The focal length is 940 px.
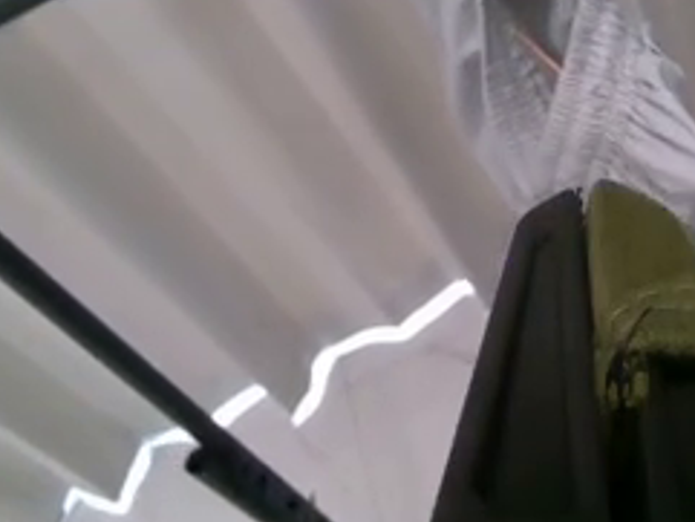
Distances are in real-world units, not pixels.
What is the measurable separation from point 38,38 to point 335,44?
1.218 ft

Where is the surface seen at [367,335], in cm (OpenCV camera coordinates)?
(4.5, 13.7, 172.6)

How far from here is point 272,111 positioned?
1362 mm

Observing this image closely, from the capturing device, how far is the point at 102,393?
5.620ft

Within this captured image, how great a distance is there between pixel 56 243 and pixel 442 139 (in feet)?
1.909

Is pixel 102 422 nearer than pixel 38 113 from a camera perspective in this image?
No

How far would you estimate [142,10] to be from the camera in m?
1.225

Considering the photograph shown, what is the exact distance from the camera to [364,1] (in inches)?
49.52

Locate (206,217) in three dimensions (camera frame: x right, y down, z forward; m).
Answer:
(-0.206, -0.066, 1.482)

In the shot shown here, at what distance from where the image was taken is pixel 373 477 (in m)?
1.578

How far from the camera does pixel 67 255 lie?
143.8 centimetres

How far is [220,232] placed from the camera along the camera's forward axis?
4.935ft

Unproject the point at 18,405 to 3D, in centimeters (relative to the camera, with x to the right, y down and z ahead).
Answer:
(-53.1, 23.9, 165.5)

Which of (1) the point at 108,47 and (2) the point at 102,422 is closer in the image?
(1) the point at 108,47

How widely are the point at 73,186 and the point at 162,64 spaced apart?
21.3cm

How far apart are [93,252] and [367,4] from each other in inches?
21.15

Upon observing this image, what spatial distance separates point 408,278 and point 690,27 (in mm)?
638

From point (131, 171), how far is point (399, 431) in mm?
612

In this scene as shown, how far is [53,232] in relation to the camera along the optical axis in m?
1.397

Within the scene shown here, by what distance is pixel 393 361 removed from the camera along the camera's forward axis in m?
1.688
